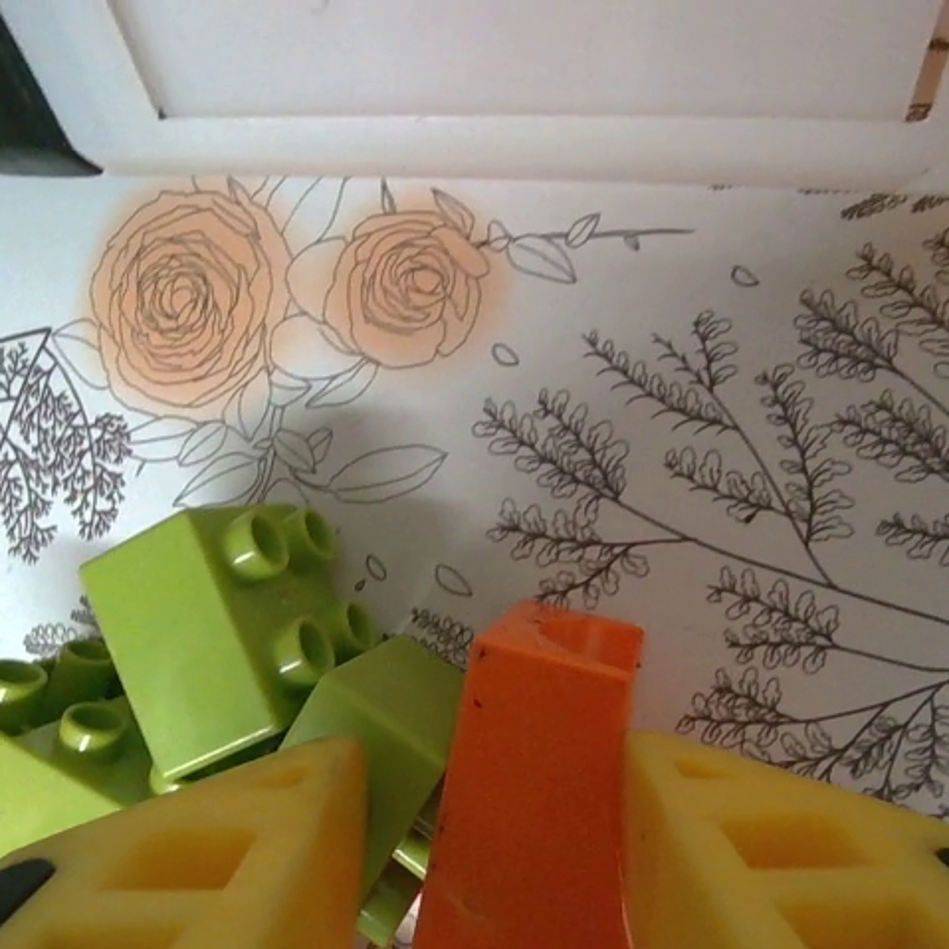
Q1. Suppose a caption reads 'the yellow-green lego located at column 222, row 615 appears on the right side of the orange lego located at column 526, row 850'. Is the caption in error?
A1. yes

Q2. Swiping on a touchscreen showing this image from the yellow-green lego located at column 222, row 615 straight over to the orange lego located at column 526, row 850, would the swipe go right or left?
A2. right

